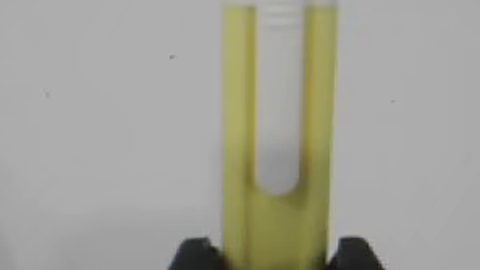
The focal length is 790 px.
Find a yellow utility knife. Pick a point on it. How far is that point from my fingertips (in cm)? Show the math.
Where the fingertips would meet: at (269, 262), depth ≈ 12.1 cm
Yellow utility knife: at (282, 12), depth ≈ 9.8 cm
Ahead = object depth − fingertip depth = 9.8 − 12.1 = -2.3 cm
Right of the fingertips ≈ 0.2 cm
Down from the fingertips ≈ -3.6 cm
Total distance = √(ahead² + right² + down²) = √((-2.3)² + 0.2² + (-3.6)²) = 4.3 cm
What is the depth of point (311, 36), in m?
0.10
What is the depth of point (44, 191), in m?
0.34
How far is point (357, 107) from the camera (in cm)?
40.1
